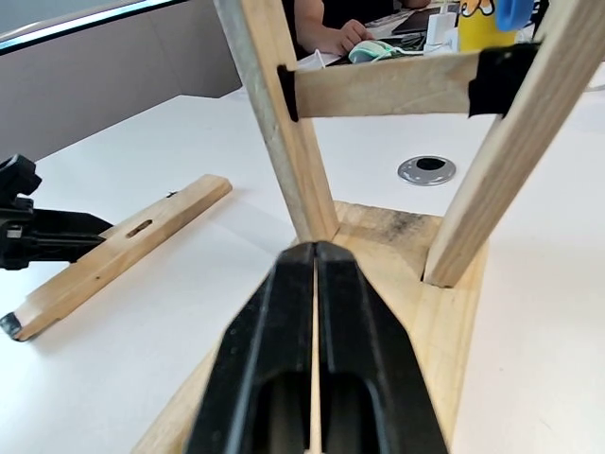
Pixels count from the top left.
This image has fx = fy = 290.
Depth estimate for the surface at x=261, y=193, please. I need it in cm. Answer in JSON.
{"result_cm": 34.8}
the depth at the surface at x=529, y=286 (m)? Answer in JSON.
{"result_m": 0.191}
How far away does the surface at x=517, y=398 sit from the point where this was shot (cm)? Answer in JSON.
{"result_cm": 14.7}
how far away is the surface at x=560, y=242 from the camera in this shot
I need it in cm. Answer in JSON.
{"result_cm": 21.2}
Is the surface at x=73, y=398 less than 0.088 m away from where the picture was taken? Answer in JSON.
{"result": false}
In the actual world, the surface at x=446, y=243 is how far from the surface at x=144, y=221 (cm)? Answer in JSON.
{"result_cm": 29.6}
